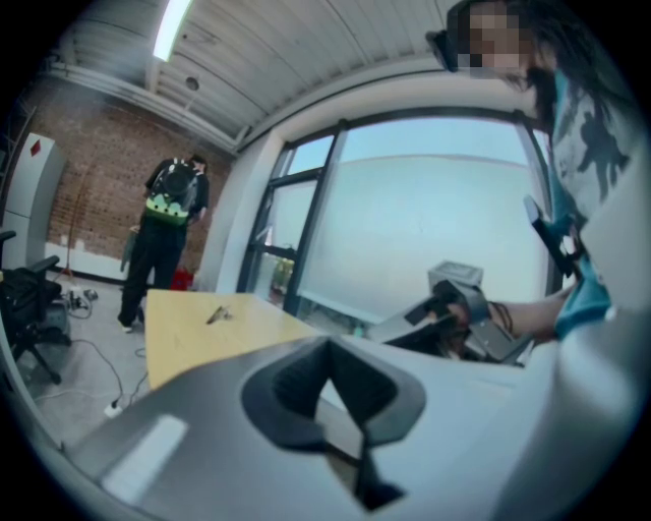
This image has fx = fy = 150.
From where this photo was taken, how far away is the spot at (263,281), in centimetres? Leave out the unit. -> 183
Would you say the spot at (437,322) sits under 34 cm away from the camera? -> yes
Please report the distance between the lens and the spot at (258,138). In centimetres, please. Leave out the unit. -> 192
Is it the spot at (416,244) or the spot at (240,136) that's closer to the camera? -> spot at (416,244)
How far is the spot at (233,211) from the spot at (263,281), in centimetres? Leave out the unit. -> 97
